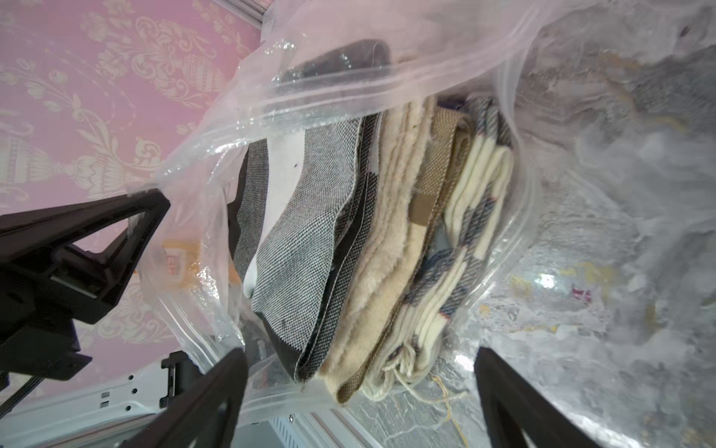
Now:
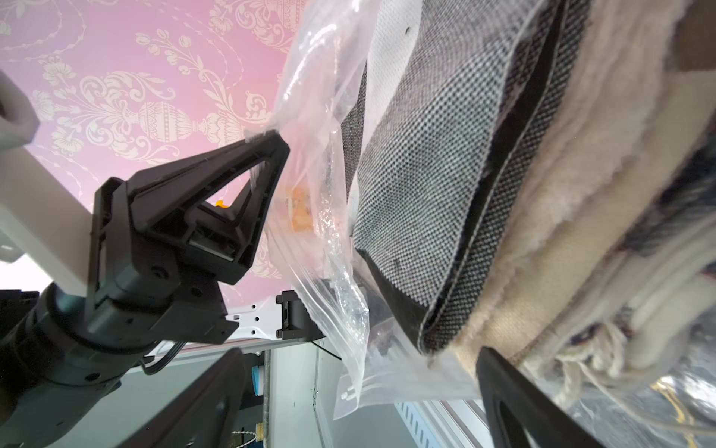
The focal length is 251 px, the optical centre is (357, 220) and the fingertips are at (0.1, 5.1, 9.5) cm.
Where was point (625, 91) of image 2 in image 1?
[396, 227]
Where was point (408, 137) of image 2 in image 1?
[290, 246]
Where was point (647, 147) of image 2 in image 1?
[405, 255]
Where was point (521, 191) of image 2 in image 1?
[353, 275]
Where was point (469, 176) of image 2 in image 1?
[324, 269]
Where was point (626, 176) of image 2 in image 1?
[398, 268]
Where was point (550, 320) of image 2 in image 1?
[372, 348]
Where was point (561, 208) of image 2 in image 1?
[372, 284]
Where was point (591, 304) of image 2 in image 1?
[396, 335]
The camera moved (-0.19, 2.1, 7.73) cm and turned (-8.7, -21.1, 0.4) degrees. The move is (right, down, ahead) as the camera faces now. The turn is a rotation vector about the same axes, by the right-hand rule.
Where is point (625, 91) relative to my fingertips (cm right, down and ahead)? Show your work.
In image 1: (396, 227)
Lens distortion: small
Without the rotation = (396, 227) rotated by (8.7, 21.1, -0.4) degrees = (502, 186)
Disparity in x = 502 - 625 = -123 px
Pixels from centre = 502 - 357 = 145 px
Depth = (focal length × move right - pixels from centre × move ahead) / disparity = (251 × (-0.19) - 145 × 7.73) / (-123) = (-47.69 - 1120.85) / (-123) = -1168.54 / (-123) = 9.5 cm
Right of the camera ≈ 10.2 cm
Down from the camera ≈ -4.6 cm
Offset = (right, down, depth) - fingertips = (10.2, -4.6, 9.5) - (0.1, 5.1, 9.5) = (10.1, -9.7, 0.0) cm
Is that point where the fingertips would close? no
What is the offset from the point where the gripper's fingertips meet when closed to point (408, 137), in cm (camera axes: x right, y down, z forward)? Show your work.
In image 1: (290, 246)
Lens distortion: small, but non-square pixels can throw off triangulation
Depth ≈ 10.6 cm
Right of the camera ≈ 2.1 cm
Down from the camera ≈ -3.3 cm
Offset = (right, down, depth) - fingertips = (2.1, -3.3, 10.6) - (0.1, 5.1, 9.5) = (2.0, -8.4, 1.1) cm
Is that point where the fingertips would close? no
